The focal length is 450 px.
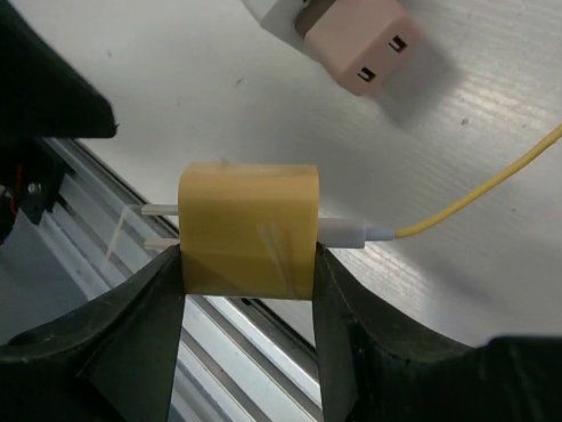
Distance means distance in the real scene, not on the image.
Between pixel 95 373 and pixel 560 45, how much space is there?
0.679 feet

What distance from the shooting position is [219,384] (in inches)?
11.05

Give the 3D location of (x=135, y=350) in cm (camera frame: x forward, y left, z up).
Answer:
(9.1, 3.0, -2.9)

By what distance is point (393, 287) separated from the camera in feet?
0.724

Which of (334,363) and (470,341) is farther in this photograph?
(470,341)

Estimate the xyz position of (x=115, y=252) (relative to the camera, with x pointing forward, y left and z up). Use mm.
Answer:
(356, 133, -34)

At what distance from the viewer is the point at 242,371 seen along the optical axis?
27.1 cm

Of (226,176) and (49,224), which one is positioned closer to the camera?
(226,176)

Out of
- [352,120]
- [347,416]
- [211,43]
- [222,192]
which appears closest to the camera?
[347,416]

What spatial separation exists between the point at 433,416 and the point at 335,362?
0.154 feet

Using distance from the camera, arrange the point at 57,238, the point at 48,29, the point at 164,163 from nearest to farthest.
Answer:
the point at 164,163 → the point at 57,238 → the point at 48,29

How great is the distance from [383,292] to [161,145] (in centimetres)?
20.0

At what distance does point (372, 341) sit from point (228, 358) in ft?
0.724

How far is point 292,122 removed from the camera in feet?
0.864

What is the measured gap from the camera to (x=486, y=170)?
0.199 metres

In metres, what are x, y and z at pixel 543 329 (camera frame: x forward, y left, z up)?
(0.183, -0.105, -0.047)

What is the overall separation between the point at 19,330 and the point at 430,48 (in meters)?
0.456

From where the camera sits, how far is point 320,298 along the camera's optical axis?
120mm

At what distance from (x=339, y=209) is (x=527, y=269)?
3.63 inches

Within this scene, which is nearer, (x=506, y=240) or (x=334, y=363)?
(x=334, y=363)

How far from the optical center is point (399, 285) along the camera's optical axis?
21.9 centimetres

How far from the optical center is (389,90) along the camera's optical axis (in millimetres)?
229

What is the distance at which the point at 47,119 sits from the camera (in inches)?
6.19
